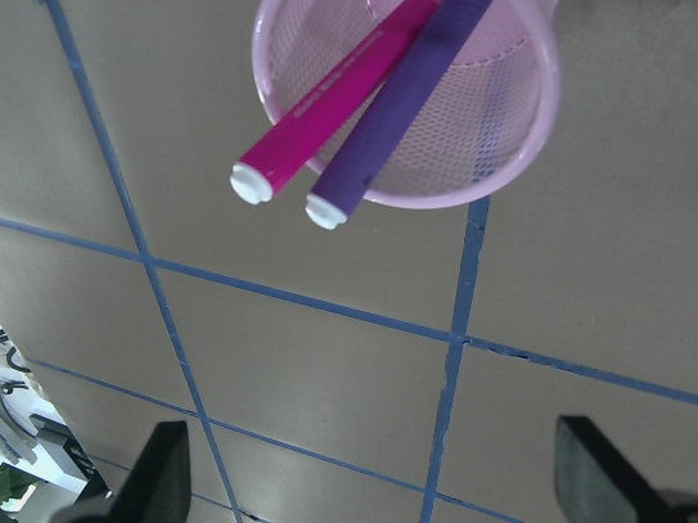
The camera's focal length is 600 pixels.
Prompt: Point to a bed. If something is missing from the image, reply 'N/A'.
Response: N/A

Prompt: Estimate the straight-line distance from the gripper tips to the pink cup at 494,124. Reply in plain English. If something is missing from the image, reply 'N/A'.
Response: roughly 11 centimeters

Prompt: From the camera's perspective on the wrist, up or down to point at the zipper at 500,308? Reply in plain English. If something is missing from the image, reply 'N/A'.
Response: N/A

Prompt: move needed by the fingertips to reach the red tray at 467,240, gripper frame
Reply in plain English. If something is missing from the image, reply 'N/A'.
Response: N/A

